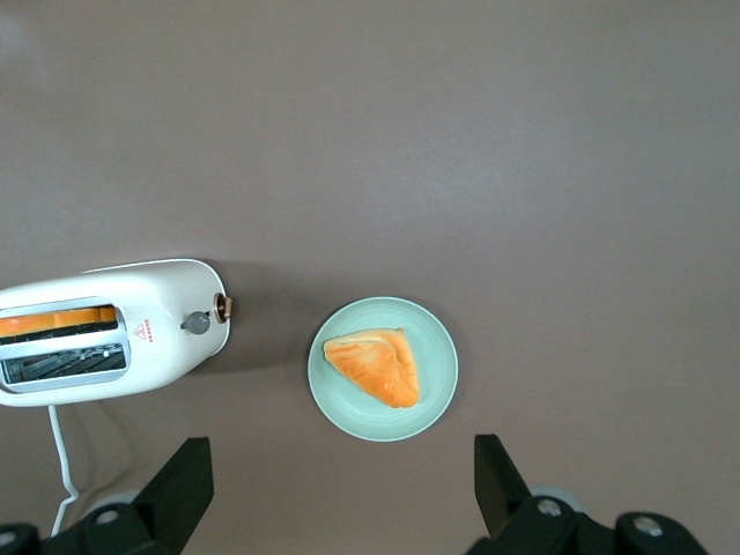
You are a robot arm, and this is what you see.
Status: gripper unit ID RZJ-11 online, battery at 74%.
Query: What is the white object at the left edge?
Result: A toaster
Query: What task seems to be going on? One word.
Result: Toasting
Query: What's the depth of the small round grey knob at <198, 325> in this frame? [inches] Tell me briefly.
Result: Maybe 18.2 in.
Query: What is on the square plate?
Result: The plate is round; it holds a pastry-like bread piece.
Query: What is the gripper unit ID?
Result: RZJ-11
